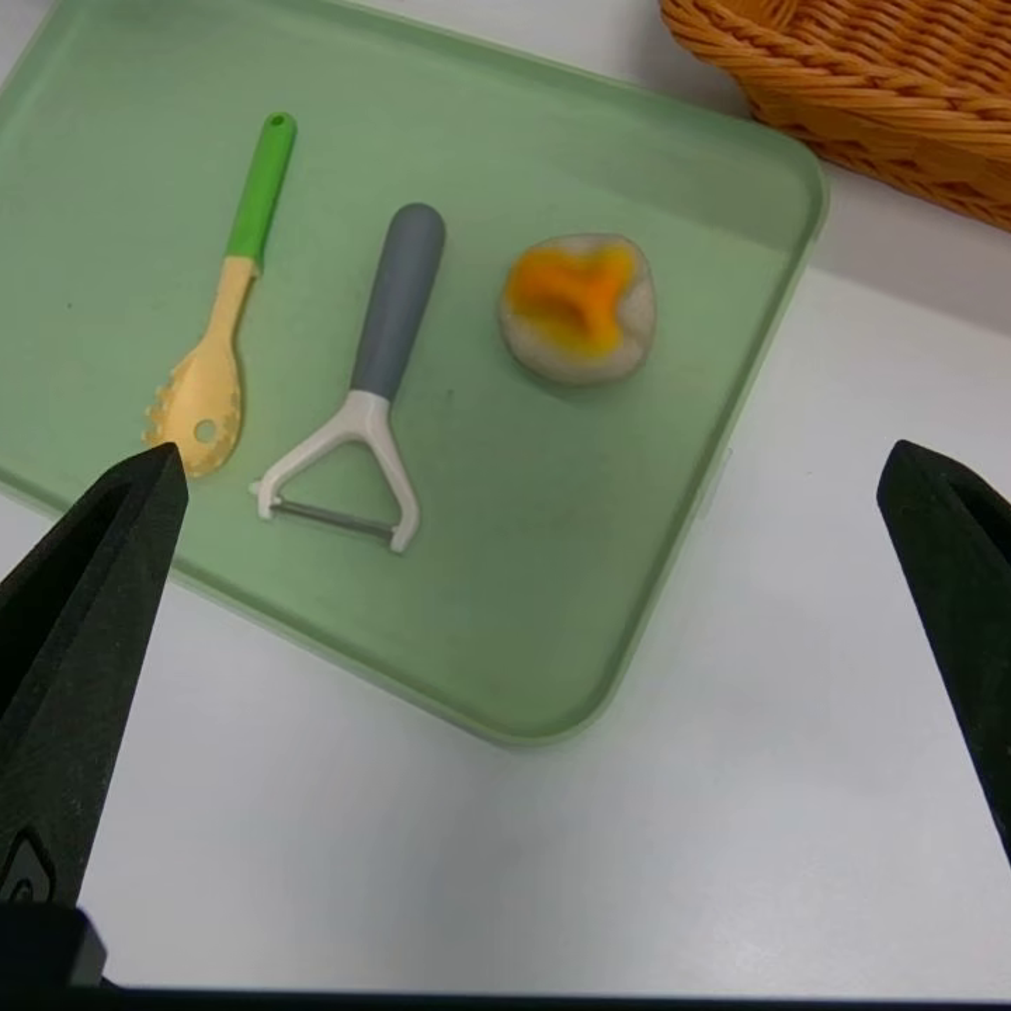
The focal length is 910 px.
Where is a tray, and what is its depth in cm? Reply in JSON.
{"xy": [28, 320], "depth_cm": 41.7}
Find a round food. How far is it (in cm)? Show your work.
Location: (577, 299)
Edge pixels: (499, 309), (656, 309)
Span in pixels = 656 - 499 = 157 px
Actual span ~ 5.9 cm
Distance = focal length * actual span / span in pixels = 910 * 5.9 / 157 = 34.2 cm
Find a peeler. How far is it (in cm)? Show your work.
Location: (416, 229)
Edge pixels: (331, 524), (412, 204)
Span in pixels = sqrt((412 - 331)**2 + (524 - 204)**2) = 330 px
Actual span ~ 13.5 cm
Distance = focal length * actual span / span in pixels = 910 * 13.5 / 330 = 37.2 cm
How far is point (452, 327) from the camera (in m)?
0.382
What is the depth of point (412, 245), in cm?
37.1
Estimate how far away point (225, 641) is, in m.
0.364
